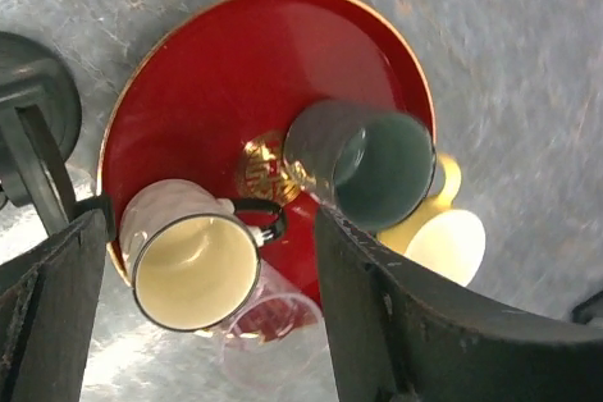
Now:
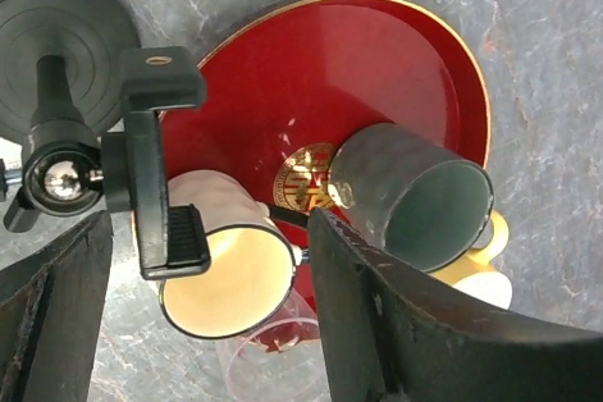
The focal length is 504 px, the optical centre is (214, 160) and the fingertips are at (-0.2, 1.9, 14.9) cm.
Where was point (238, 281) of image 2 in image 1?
[213, 273]
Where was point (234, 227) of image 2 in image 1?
[184, 219]
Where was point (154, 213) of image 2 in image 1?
[42, 193]
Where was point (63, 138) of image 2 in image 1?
out of view
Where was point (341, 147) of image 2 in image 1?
[288, 131]
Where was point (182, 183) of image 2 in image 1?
[143, 196]
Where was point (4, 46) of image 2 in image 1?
out of view
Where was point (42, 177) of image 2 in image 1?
out of view
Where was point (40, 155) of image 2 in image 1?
out of view
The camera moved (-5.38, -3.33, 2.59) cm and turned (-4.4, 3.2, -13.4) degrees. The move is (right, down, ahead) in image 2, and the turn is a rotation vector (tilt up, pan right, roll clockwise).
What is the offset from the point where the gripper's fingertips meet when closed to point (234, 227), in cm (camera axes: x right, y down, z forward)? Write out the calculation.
Match in image 1: (184, 219)
Lens distortion: small
Without the rotation = (184, 219) rotated by (4.4, -3.2, 13.4) degrees = (148, 169)
Shift in x = 148 - 234 = -86 px
Pixels from centre = 148 - 214 = -66 px
Depth = (focal length * move right - pixels from centre * move ahead) / shift = (504 * (-5.38) - (-66) * 2.59) / (-86) = (-2711.52 - (-170.94)) / (-86) = -2540.58 / (-86) = 29.5 cm
Right of the camera = (x - centre x) * depth / focal length = (234 - 214) * 29.5 / 504 = 1.2 cm
Down from the camera = (y - centre y) * depth / focal length = (227 - 160) * 29.5 / 504 = 3.9 cm
Offset = (right, down, depth) - fingertips = (1.2, 3.9, 29.5) - (-0.2, 1.9, 14.9) = (1.4, 2.0, 14.6) cm
Between the fingers? no
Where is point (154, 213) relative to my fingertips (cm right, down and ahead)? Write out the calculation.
Match in image 1: (42, 193)
Lens distortion: small
Without the rotation = (42, 193) rotated by (4.4, -3.2, 13.4) degrees = (11, 110)
Shift in x = 11 - 154 = -143 px
Pixels from centre = 11 - 214 = -203 px
Depth = (focal length * move right - pixels from centre * move ahead) / shift = (504 * (-5.38) - (-203) * 2.59) / (-143) = (-2711.52 - (-525.77)) / (-143) = -2185.75 / (-143) = 15.3 cm
Right of the camera = (x - centre x) * depth / focal length = (154 - 214) * 15.3 / 504 = -1.8 cm
Down from the camera = (y - centre y) * depth / focal length = (213 - 160) * 15.3 / 504 = 1.6 cm
Offset = (right, down, depth) - fingertips = (-1.8, 1.6, 15.3) - (-0.2, 1.9, 14.9) = (-1.6, -0.3, 0.4) cm
Between the fingers? yes
